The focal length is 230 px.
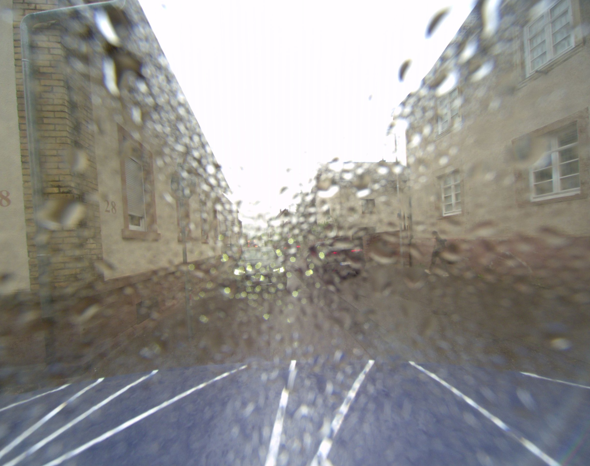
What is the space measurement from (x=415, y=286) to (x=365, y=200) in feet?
49.4

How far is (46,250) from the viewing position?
2822 millimetres

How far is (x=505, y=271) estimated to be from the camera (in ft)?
20.1

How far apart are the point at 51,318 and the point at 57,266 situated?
2.13 ft

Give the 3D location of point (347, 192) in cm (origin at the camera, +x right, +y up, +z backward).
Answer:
(472, 361, -2096)

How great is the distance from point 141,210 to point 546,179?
9747mm

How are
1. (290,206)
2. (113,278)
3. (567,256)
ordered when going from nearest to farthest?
(113,278) < (567,256) < (290,206)

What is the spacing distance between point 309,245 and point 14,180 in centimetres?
2565

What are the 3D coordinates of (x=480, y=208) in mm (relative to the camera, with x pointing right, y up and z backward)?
(5467, 722, -6877)

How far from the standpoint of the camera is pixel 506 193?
6.14 meters

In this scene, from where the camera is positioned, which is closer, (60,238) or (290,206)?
(60,238)

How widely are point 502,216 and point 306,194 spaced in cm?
2452

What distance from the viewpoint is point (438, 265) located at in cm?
764

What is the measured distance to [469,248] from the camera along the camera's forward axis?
7.21 metres

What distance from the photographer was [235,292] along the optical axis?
7.04 meters

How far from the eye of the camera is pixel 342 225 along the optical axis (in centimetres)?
2070

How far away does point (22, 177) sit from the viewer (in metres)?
2.73

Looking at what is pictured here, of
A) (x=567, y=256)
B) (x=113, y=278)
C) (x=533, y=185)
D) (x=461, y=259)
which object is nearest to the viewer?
(x=113, y=278)

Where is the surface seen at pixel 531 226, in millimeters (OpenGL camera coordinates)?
(5667, 134, -5567)

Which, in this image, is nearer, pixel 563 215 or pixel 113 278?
pixel 113 278

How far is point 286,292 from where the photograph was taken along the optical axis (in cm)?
767

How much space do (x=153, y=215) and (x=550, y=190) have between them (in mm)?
9568
